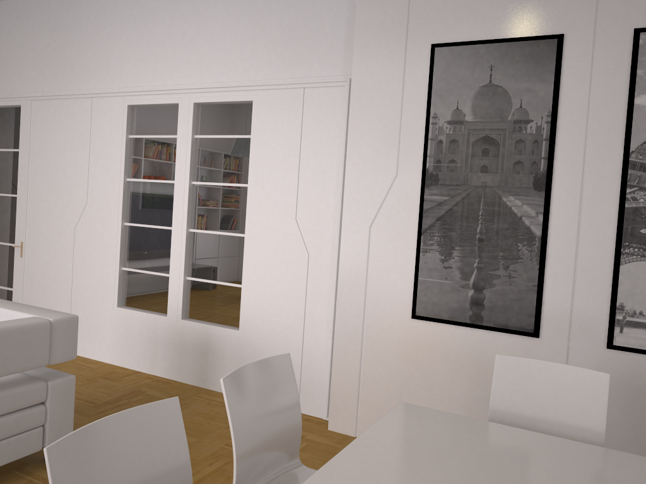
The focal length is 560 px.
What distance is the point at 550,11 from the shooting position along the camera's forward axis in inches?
129

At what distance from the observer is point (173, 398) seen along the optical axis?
69.9 inches

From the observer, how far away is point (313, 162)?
13.7 feet

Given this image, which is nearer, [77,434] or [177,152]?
[77,434]

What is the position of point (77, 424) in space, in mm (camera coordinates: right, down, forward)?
(-1648, 1307, 3761)

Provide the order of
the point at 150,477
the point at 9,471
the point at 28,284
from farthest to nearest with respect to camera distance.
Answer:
the point at 28,284, the point at 9,471, the point at 150,477

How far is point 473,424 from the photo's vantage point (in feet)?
7.46

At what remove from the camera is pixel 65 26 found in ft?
17.7

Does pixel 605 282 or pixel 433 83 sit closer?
pixel 605 282

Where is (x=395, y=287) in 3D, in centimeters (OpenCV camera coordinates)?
(48, 38, 372)

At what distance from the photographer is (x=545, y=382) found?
8.20 ft

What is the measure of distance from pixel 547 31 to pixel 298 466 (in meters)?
2.75

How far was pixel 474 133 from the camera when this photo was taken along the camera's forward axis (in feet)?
11.4

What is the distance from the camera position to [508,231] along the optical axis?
337 centimetres

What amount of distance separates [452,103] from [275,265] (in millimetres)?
1790

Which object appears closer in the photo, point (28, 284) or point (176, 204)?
point (176, 204)

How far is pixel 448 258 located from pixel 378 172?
2.42 ft

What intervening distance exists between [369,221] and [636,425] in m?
1.95

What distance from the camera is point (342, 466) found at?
5.99ft

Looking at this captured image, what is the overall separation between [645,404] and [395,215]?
5.84 ft

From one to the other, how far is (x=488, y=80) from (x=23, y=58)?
15.5ft

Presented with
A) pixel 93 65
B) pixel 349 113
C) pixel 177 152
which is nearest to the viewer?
pixel 349 113

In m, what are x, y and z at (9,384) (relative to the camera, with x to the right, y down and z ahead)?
(-1.66, 0.82, 2.97)
